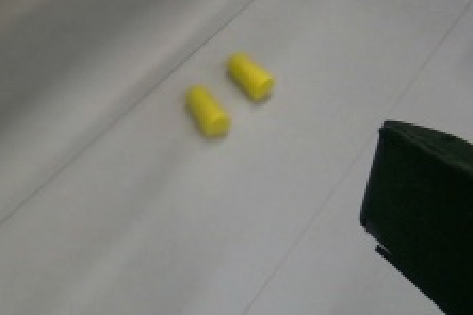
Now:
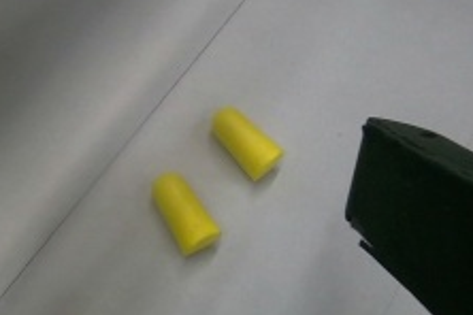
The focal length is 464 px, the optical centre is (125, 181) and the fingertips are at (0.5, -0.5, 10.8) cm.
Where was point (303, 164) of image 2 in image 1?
[289, 97]
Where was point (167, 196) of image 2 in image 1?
[194, 97]
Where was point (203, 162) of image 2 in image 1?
[220, 87]
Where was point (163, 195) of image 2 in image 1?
[192, 97]
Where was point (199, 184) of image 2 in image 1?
[216, 94]
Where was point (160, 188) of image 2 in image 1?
[190, 93]
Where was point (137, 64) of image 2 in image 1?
[177, 30]
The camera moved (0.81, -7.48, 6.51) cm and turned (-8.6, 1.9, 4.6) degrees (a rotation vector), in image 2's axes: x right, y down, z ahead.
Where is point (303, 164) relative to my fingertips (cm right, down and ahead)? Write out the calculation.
Match in image 1: (289, 97)
Lens distortion: small
Without the rotation = (289, 97) rotated by (8.6, -1.9, -4.6) degrees = (268, 11)
Parallax in y = 11 − 164 = -153 px
Pixels from centre = 11 − 181 = -170 px
Depth = (focal length × move down − pixels from centre × move ahead) / parallax = (464 × (-7.48) − (-170) × 6.51) / (-153) = (-3470.72 − (-1106.7)) / (-153) = -2364.02 / (-153) = 15.5 cm
Right of the camera = (x − centre x) × depth / focal length = (303 − 125) × 15.5 / 464 = 5.9 cm
Down from the camera = (y − centre y) × depth / focal length = (164 − 181) × 15.5 / 464 = -0.6 cm
Offset = (right, down, depth) − fingertips = (5.9, -0.6, 15.5) − (0.5, -0.5, 10.8) = (5.4, -0.1, 4.7) cm
Between the fingers? no
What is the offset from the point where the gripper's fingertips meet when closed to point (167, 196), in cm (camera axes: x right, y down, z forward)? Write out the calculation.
Match in image 1: (194, 97)
Lens distortion: small
Without the rotation = (194, 97) rotated by (8.6, -1.9, -4.6) degrees = (171, 18)
Parallax in y = 18 − 196 = -178 px
Pixels from centre = 18 − 181 = -163 px
Depth = (focal length × move down − pixels from centre × move ahead) / parallax = (464 × (-7.48) − (-163) × 6.51) / (-178) = (-3470.72 − (-1061.13)) / (-178) = -2409.59 / (-178) = 13.5 cm
Right of the camera = (x − centre x) × depth / focal length = (167 − 125) × 13.5 / 464 = 1.2 cm
Down from the camera = (y − centre y) × depth / focal length = (196 − 181) × 13.5 / 464 = 0.4 cm
Offset = (right, down, depth) − fingertips = (1.2, 0.4, 13.5) − (0.5, -0.5, 10.8) = (0.7, 0.9, 2.7) cm
Between the fingers? no
